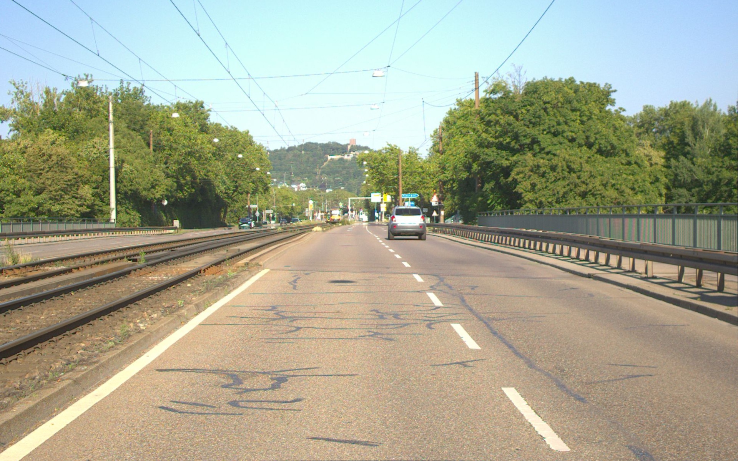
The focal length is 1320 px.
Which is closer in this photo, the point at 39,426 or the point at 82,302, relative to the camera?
the point at 39,426

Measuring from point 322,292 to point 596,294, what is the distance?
4740 mm

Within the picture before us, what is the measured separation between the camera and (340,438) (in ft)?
29.0

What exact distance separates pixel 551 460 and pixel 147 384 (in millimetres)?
4452

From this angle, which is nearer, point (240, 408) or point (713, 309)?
point (240, 408)

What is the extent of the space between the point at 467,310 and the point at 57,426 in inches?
417

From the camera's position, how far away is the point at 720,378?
39.0 ft

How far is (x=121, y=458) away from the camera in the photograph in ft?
26.6

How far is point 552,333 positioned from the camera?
52.7ft

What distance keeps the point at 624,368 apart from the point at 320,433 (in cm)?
456

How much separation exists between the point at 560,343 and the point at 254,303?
6675 mm

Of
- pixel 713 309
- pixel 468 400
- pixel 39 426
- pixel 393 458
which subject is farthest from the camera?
pixel 713 309

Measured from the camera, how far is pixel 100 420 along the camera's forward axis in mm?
9518

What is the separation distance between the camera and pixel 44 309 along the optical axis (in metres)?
18.8

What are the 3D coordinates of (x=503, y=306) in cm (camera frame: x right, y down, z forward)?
(209, 122, 2009)

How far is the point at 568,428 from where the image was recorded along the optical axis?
932 cm

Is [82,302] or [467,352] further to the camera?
[82,302]

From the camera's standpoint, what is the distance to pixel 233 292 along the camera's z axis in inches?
870

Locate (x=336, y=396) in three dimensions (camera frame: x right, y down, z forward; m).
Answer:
(-0.25, 1.38, 10.73)

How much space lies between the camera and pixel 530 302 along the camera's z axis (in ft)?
68.1

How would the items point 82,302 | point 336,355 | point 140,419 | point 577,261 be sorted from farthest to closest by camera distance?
point 577,261 → point 82,302 → point 336,355 → point 140,419

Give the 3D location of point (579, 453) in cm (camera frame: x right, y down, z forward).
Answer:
(134, 143, 829)

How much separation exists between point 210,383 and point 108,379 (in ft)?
2.86
